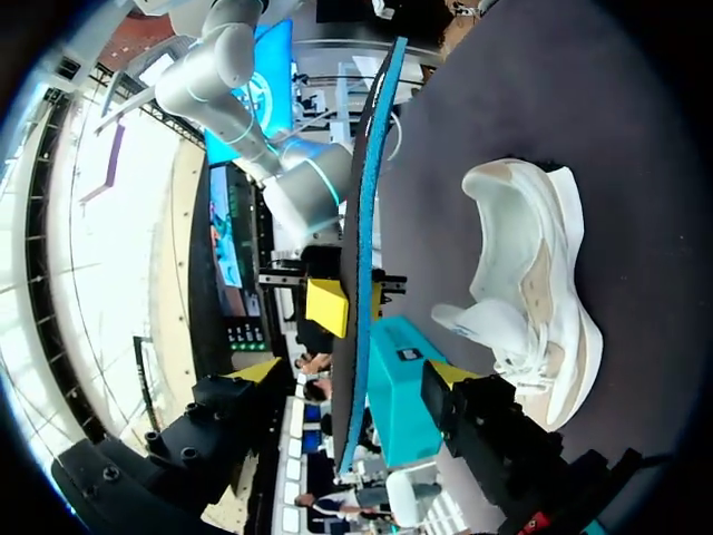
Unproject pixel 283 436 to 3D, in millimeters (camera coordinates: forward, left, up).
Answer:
(5624, 2131, -4913)

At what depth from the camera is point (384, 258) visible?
97.3 centimetres

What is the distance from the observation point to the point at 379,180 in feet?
3.065

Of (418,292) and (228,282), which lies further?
(228,282)

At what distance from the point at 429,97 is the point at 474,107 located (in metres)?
0.182

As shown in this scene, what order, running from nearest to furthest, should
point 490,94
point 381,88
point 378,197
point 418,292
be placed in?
point 381,88 → point 490,94 → point 418,292 → point 378,197

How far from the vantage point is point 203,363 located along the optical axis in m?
5.511

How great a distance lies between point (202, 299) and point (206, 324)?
2.583ft

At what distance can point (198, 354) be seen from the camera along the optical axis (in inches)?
211.38

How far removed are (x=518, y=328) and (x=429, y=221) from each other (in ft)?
1.417

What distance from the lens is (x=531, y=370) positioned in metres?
0.142

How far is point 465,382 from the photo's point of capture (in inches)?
2.90

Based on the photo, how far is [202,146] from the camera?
4831mm

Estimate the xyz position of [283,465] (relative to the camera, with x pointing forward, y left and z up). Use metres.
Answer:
(4.922, 2.058, -5.586)

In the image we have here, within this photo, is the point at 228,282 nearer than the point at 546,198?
No

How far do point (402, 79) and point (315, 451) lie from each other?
25.461ft

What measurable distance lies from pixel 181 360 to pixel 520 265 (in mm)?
7018

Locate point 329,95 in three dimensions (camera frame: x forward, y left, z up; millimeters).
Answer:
(2899, 392, 2767)

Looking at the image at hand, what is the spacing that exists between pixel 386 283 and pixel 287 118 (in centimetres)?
155.3

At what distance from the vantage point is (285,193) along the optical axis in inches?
12.75

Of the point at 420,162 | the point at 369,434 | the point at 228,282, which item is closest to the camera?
the point at 420,162

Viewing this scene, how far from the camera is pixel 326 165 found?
32.9cm

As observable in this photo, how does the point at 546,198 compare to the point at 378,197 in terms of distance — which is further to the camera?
the point at 378,197
